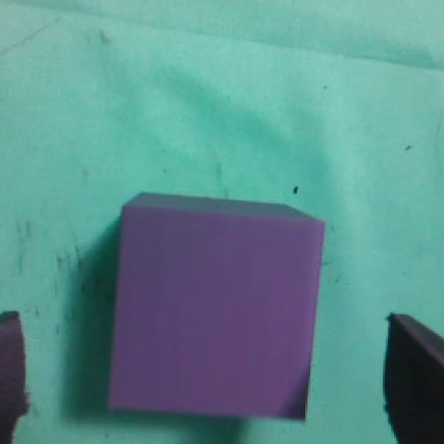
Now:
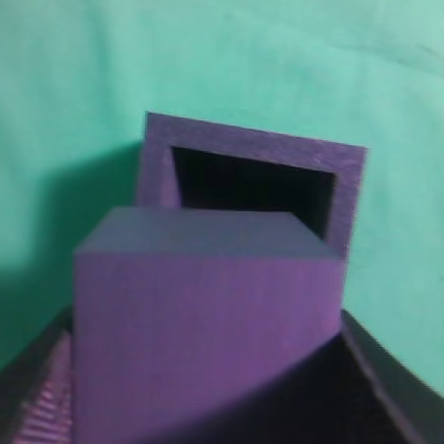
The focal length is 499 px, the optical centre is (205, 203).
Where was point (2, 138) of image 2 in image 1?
out of view
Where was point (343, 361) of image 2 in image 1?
on the gripper
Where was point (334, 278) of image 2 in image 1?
moved
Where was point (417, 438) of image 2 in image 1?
on the gripper
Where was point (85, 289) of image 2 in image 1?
moved
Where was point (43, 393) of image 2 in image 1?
on the gripper
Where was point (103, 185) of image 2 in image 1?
out of view
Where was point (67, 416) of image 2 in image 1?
on the gripper
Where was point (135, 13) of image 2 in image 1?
out of view
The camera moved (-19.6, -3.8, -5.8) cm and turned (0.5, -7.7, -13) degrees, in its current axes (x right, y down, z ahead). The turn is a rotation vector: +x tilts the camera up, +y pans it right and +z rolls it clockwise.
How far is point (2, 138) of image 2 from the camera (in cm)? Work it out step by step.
Match in image 1: out of view, so can't triangulate
Depth by eye ≈ 27.6 cm
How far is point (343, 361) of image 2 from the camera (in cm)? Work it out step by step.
Match in image 1: it moves with the camera, so can't triangulate
Depth by eye ≈ 9.5 cm
